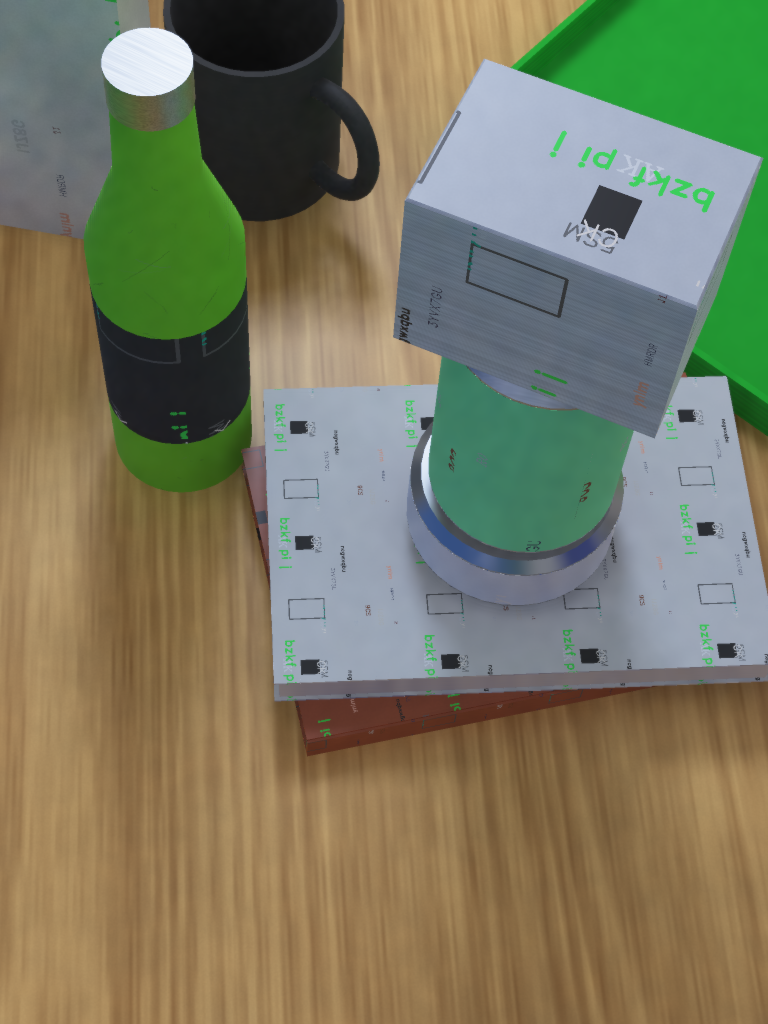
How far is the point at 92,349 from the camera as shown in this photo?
32.02 inches

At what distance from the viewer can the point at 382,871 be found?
2.297 feet

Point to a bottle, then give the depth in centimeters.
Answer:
(168, 277), 65.2 centimeters

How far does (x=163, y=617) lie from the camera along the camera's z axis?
749 mm

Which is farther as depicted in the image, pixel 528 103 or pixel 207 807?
pixel 207 807

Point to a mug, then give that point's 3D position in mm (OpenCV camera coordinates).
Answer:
[273, 112], at (-48, -175, 789)

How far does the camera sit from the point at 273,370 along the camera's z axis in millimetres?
812

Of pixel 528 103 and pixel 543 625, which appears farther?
pixel 543 625

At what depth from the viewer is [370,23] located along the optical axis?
0.92 meters

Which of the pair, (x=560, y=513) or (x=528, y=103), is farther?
(x=560, y=513)

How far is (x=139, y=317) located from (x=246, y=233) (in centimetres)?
19.2

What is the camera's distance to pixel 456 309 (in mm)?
579

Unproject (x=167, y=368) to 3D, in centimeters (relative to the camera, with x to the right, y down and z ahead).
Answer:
(-8.3, -5.5, 69.6)

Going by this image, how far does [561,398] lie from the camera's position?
23.44 inches

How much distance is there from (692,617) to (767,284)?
199mm

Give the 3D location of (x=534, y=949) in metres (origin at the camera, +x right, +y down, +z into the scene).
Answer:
(0.057, 0.167, 0.688)

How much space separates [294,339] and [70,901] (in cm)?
27.4

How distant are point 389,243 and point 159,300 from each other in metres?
0.22

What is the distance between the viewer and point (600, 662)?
2.337 feet
